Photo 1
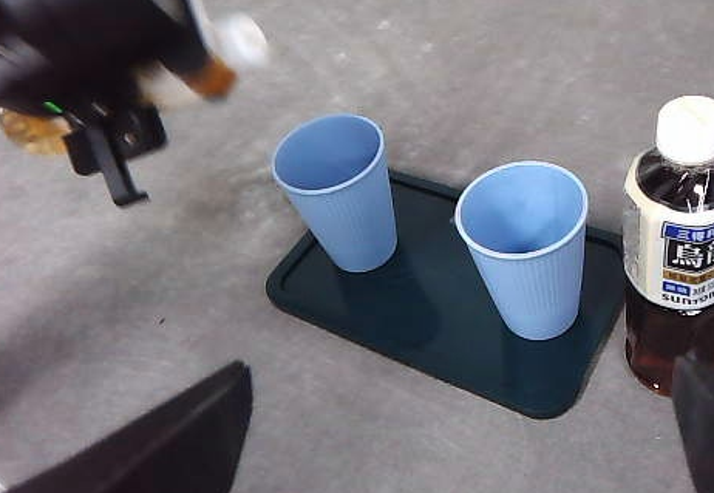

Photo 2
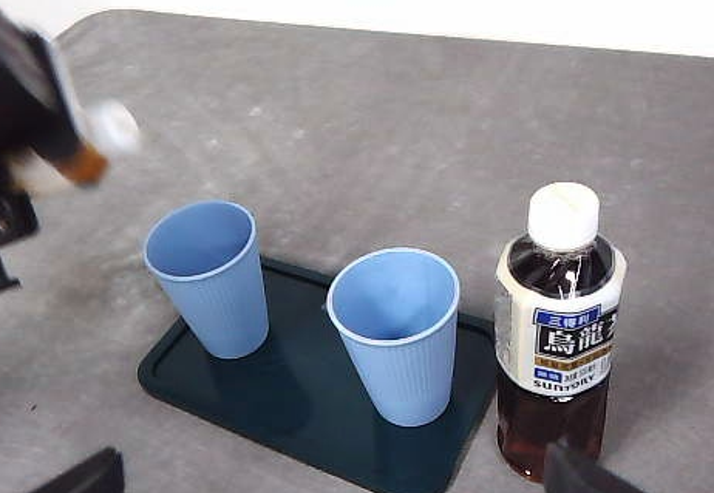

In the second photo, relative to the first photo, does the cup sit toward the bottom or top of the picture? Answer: bottom
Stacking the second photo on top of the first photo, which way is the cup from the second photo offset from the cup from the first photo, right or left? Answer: left
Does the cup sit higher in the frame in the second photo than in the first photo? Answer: no
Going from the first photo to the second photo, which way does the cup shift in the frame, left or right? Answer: left
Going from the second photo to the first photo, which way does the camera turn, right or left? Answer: left
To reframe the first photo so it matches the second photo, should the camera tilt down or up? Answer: up
